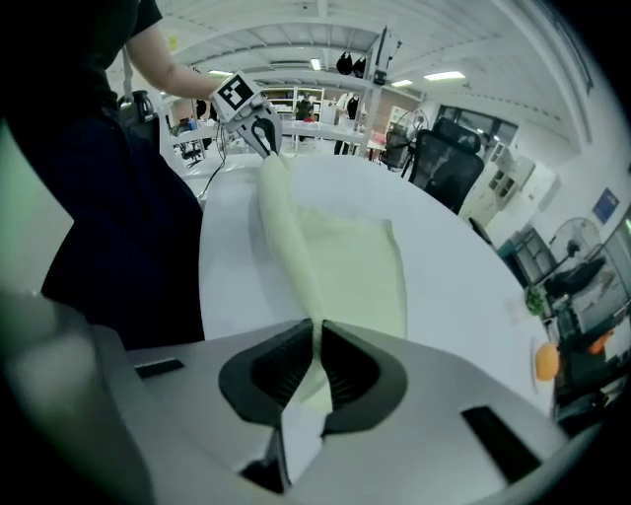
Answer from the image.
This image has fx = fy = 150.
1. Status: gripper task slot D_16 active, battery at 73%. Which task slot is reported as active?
D_16
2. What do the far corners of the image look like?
Dark, almost black
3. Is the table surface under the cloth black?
No, it's white
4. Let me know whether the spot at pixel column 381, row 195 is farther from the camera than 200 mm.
Yes.
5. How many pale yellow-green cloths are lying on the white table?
One
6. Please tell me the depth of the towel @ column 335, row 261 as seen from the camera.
~195 mm.
